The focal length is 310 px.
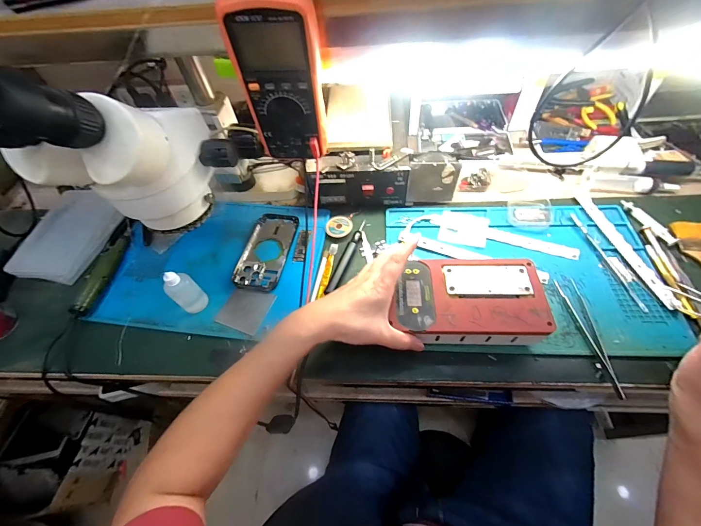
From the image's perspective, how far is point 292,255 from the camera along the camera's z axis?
1.622ft

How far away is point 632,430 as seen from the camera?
2.868 feet

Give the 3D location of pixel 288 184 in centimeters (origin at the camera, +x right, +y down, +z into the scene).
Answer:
(-11.4, -14.5, 56.8)

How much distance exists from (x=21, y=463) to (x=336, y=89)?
3.950ft

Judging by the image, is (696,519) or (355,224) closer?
(696,519)

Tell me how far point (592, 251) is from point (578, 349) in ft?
0.545

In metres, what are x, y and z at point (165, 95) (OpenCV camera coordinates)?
(-0.392, -0.354, 0.652)

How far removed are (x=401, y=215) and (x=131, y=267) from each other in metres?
0.454

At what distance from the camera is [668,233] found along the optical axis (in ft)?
1.488

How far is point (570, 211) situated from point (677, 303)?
0.594 feet

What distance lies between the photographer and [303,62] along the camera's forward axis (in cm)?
31.4

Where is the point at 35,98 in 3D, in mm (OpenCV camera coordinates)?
(-188, -98, 184)

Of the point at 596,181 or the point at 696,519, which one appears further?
the point at 596,181

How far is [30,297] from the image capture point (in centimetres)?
48.5

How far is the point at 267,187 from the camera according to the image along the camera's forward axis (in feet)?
1.865

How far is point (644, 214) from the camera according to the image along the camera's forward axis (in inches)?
18.52

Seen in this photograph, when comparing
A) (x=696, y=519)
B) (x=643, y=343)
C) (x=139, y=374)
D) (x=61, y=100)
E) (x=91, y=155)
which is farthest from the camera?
(x=139, y=374)

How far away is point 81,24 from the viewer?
32.8 cm

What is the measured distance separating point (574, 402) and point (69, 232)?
871 mm

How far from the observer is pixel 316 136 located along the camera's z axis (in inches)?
15.42

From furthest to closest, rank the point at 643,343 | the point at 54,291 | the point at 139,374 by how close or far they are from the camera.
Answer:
the point at 54,291
the point at 139,374
the point at 643,343

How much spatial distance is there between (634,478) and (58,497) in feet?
5.168

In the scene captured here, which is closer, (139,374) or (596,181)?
(139,374)
